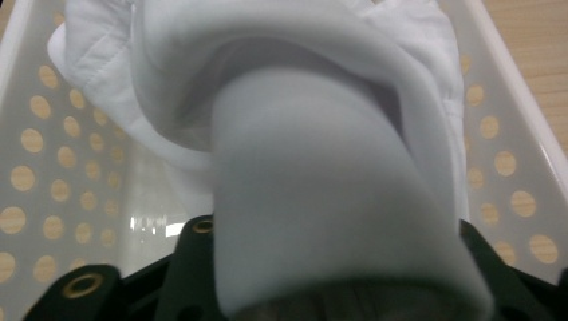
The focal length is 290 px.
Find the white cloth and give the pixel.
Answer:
(322,201)

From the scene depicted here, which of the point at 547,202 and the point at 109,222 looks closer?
the point at 547,202

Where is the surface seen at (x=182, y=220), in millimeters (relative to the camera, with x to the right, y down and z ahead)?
(-53, 31, 150)

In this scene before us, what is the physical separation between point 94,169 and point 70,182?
1.6 cm

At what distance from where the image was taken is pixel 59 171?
11.1 centimetres

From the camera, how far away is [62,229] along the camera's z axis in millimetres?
109

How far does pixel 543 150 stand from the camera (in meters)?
0.09

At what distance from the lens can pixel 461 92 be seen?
0.346ft

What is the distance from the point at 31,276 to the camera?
0.10 meters

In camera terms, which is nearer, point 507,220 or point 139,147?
point 507,220

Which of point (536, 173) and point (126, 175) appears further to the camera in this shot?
point (126, 175)

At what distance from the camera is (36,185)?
0.331ft

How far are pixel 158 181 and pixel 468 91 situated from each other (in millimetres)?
150

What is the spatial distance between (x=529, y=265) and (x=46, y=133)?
0.569ft

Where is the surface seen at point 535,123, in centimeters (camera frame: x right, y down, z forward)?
(7.8, -1.2, 8.9)

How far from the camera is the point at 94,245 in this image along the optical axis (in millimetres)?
126

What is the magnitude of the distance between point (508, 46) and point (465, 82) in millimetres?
140

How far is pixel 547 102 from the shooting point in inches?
7.13
